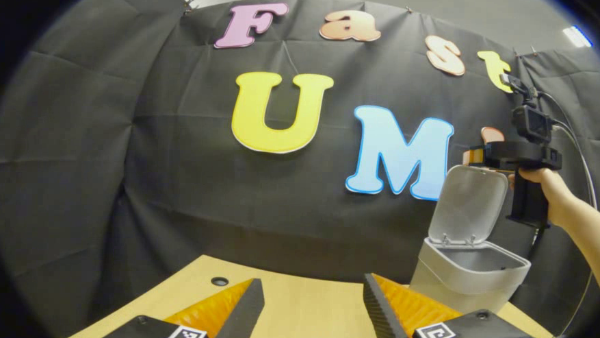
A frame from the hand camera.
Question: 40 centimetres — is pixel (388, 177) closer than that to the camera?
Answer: nope

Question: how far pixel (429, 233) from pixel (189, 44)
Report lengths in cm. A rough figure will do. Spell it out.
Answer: one hundred twenty-eight centimetres

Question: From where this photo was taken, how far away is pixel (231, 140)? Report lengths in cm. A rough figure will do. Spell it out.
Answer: seventy-five centimetres

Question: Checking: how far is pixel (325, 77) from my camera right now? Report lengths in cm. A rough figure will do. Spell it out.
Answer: seventy-three centimetres

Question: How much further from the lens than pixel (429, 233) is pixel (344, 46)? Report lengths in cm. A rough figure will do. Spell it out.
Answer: thirty-one centimetres

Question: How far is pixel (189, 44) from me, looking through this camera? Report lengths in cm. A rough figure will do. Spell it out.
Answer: eighty-one centimetres

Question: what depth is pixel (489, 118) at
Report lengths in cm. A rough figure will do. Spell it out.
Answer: sixty-eight centimetres

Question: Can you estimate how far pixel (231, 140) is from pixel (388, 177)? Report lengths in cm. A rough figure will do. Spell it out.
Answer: fifty-seven centimetres

